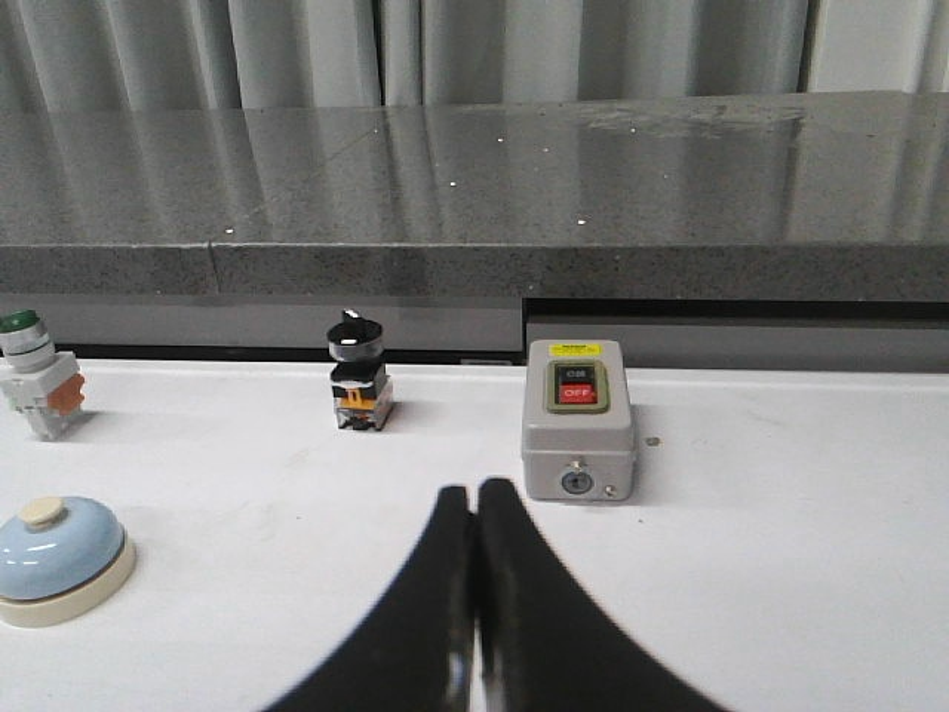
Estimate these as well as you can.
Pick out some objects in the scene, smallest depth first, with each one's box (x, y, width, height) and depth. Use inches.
- light blue round button: [0, 497, 125, 104]; 13.2 in
- white push button switch: [18, 497, 46, 31]; 13.5 in
- gray switch box: [522, 340, 114, 161]; 14.7 in

